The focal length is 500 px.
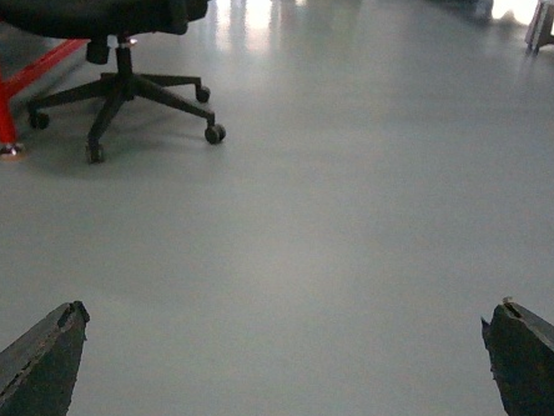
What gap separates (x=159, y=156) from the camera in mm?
1468

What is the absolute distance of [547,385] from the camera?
85 millimetres

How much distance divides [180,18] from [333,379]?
39.97 inches

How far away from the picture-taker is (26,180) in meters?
1.317

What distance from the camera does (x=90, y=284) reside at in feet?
3.188

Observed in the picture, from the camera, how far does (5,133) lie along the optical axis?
4.585ft

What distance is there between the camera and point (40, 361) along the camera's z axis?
0.266 feet

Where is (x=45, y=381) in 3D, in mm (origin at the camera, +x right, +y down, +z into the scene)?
(-40, 30, 83)

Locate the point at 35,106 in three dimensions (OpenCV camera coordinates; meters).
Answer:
(-0.792, -0.332, 1.573)

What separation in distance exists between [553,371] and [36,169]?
1.484 meters

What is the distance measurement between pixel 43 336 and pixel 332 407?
0.748 metres

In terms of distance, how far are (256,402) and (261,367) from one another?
0.067 metres

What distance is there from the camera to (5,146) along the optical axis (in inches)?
55.84

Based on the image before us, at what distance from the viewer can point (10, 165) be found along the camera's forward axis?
1.387 m

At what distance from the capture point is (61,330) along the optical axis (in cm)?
8.9

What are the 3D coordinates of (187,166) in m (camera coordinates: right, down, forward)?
(-0.257, -0.118, 1.417)

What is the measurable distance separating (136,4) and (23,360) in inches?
52.74
